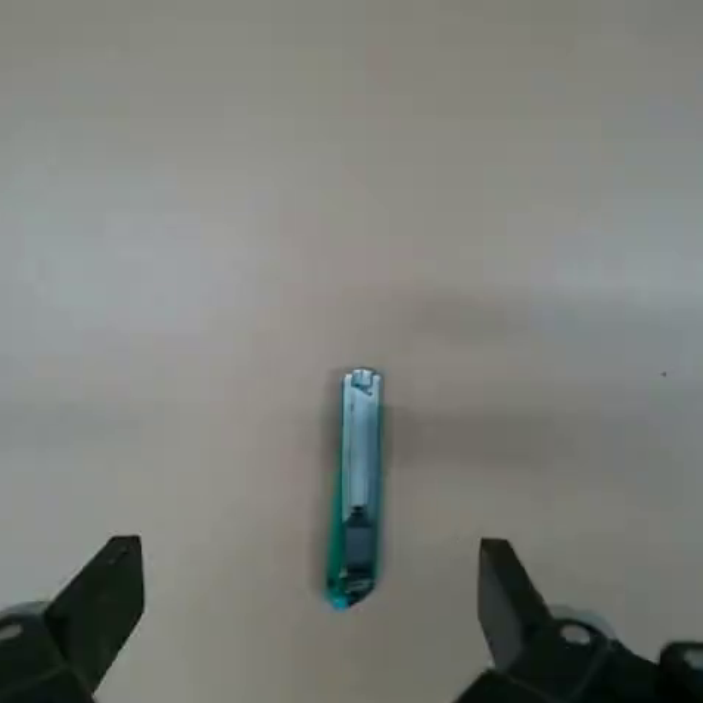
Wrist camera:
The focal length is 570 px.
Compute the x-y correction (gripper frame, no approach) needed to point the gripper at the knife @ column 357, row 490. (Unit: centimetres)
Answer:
right by 1.3 centimetres / down by 6.4 centimetres
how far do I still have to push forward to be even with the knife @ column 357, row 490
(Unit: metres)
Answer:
0.223 metres
